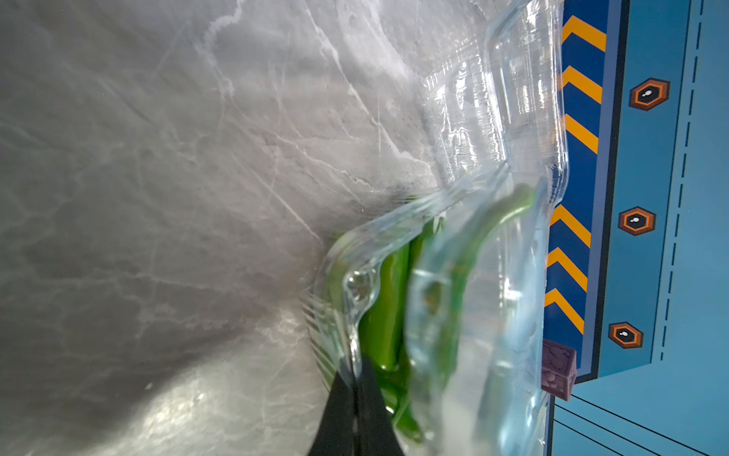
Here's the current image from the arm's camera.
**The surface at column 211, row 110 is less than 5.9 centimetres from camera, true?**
no

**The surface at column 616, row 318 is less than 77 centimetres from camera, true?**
yes

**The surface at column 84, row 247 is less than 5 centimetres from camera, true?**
no

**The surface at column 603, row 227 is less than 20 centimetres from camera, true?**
no

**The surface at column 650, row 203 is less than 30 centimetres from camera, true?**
no

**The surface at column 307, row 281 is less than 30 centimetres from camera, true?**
yes

